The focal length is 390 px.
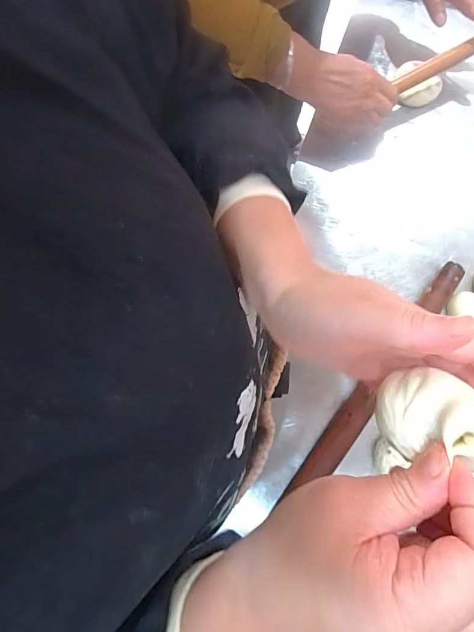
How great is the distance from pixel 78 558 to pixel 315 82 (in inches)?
20.71

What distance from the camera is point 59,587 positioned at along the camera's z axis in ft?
0.559

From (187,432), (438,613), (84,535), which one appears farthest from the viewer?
(187,432)

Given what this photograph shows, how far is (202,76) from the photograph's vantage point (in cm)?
25.6

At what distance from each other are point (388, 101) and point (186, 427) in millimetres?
506

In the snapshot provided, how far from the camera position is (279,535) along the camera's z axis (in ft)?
0.664

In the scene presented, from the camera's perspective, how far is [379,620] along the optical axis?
0.508 ft

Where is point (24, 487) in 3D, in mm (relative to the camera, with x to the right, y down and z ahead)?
(-69, 54, 157)

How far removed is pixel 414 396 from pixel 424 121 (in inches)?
22.00

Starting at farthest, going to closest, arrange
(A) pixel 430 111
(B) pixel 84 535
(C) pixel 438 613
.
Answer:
(A) pixel 430 111 > (B) pixel 84 535 > (C) pixel 438 613

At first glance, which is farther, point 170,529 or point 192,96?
point 192,96

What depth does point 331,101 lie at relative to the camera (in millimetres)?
472

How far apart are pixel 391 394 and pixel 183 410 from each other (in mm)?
105

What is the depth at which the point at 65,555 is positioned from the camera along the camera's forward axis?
0.560 feet

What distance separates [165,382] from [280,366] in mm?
194

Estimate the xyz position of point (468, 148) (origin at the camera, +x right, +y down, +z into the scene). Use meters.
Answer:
(0.386, -0.276, 0.550)

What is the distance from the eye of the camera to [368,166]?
59.0 cm

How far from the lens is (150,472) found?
0.196 metres

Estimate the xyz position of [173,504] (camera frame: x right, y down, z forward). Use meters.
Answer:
(-0.027, 0.085, 0.210)

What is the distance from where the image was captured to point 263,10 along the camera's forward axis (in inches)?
16.05

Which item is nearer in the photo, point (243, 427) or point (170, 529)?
point (170, 529)

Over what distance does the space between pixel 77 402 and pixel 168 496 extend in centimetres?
7.0

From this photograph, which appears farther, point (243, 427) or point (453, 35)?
point (453, 35)
